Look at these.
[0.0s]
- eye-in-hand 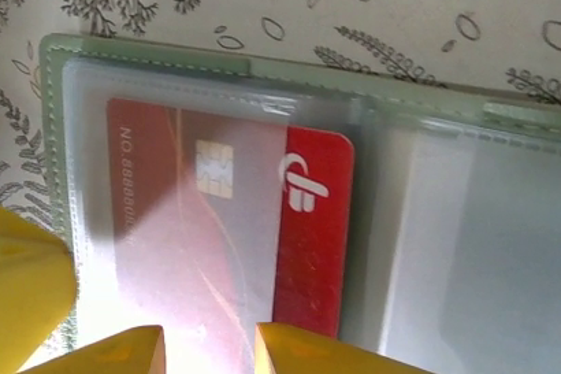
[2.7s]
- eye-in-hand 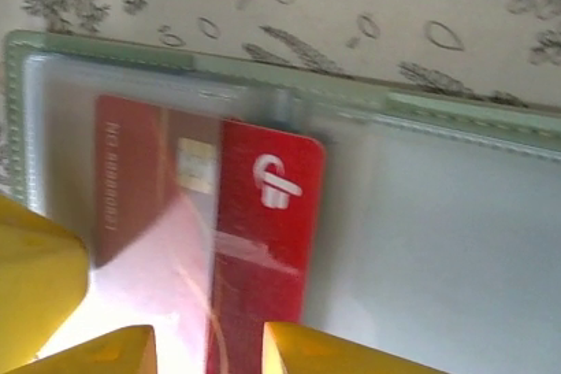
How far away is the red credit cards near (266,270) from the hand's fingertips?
22 millimetres
